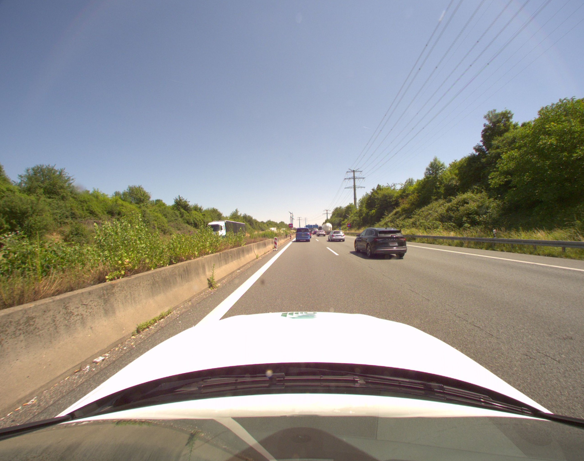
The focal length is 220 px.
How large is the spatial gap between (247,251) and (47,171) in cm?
3240

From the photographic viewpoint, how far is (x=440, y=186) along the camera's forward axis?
36379 millimetres

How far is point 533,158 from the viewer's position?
53.9 feet

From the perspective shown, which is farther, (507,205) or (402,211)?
(402,211)

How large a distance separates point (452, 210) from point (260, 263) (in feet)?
84.5

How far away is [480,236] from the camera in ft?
53.0

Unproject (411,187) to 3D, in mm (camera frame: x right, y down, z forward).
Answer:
(26588, -9410, 48263)

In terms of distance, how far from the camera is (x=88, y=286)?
118 inches

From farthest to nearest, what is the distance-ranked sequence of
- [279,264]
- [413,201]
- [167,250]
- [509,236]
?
[413,201], [509,236], [279,264], [167,250]

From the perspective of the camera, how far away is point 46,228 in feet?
70.8

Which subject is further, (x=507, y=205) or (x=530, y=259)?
(x=507, y=205)

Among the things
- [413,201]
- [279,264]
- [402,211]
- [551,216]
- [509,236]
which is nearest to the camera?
[279,264]

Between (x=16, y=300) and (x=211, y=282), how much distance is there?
3737 mm

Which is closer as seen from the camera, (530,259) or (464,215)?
(530,259)

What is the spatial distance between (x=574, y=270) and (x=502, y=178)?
51.8 ft

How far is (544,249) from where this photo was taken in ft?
38.2

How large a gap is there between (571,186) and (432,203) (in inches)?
787

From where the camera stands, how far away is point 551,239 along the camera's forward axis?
12245mm

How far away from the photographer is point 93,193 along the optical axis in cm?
3244

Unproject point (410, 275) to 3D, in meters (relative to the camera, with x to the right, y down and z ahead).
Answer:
(3.78, 1.42, 6.98)

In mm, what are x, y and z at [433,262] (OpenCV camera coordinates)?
(6120, 1372, 9385)

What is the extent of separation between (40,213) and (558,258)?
37566 millimetres

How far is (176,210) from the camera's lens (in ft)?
170
